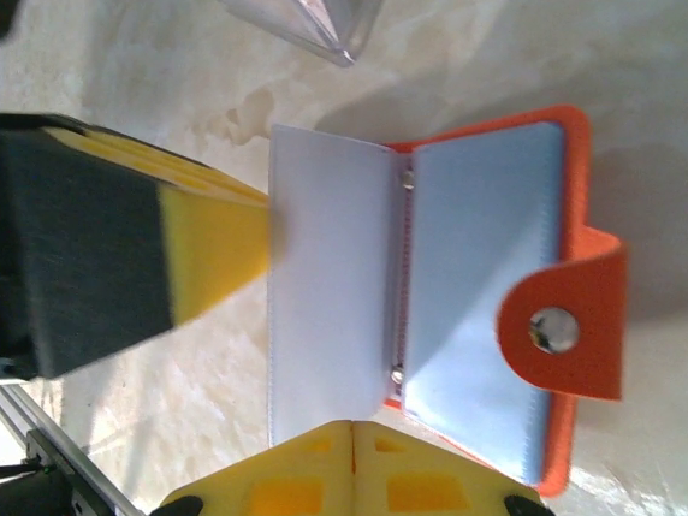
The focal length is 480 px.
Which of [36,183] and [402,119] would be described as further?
[402,119]

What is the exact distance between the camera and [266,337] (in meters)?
0.242

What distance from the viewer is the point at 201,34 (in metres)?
0.276

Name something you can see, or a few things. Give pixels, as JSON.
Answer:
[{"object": "clear plastic box", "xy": [306, 10]}]

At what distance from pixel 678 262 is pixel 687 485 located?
2.35 inches

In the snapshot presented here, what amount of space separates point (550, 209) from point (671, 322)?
4.9cm

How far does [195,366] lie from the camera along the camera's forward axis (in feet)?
0.945

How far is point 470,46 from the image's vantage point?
0.537 ft

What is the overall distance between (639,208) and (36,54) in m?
0.558

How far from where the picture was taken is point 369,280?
0.514ft

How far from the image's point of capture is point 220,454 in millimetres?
272

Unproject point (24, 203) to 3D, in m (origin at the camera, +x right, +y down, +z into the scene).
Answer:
(-0.070, -0.012, 0.103)

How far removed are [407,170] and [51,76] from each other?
17.31 inches

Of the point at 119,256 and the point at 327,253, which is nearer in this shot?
the point at 119,256

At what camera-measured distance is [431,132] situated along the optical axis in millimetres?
175

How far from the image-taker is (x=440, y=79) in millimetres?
172

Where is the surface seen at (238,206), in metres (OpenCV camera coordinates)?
(-0.027, -0.013, 0.124)
